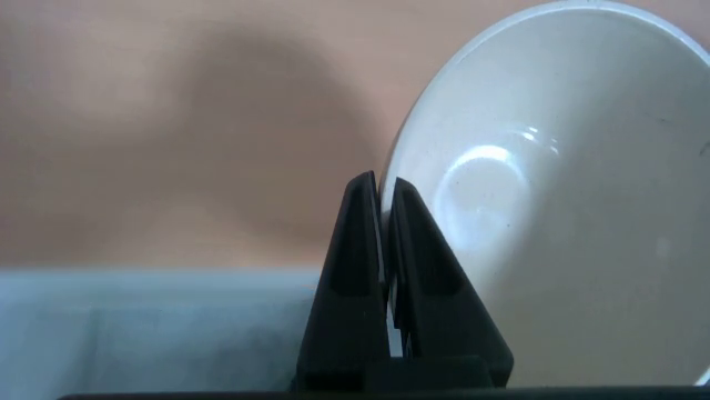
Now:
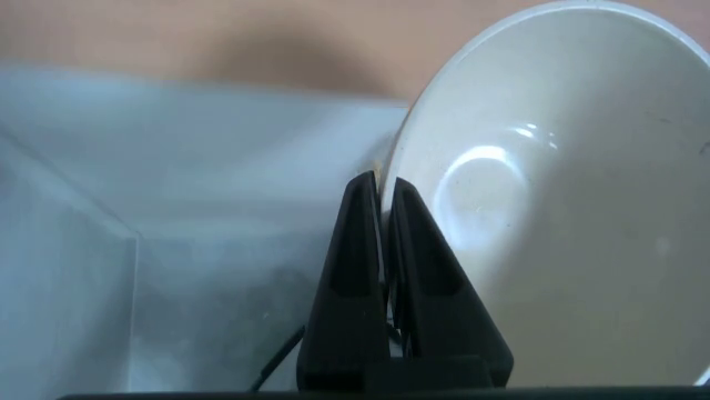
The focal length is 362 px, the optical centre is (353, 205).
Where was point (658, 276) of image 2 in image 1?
out of view
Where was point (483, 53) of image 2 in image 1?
moved
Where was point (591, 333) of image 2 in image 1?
out of view
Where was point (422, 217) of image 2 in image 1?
on the gripper
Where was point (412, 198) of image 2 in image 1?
on the gripper
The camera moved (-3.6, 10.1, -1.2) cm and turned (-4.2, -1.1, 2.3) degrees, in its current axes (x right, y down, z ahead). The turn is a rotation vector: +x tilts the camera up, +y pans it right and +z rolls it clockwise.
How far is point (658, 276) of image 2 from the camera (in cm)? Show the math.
Match in image 1: out of view, so can't triangulate
Depth by eye ≈ 15.2 cm
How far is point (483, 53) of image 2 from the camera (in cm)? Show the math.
Match in image 1: it moved, so can't triangulate
Depth by eye ≈ 12.2 cm
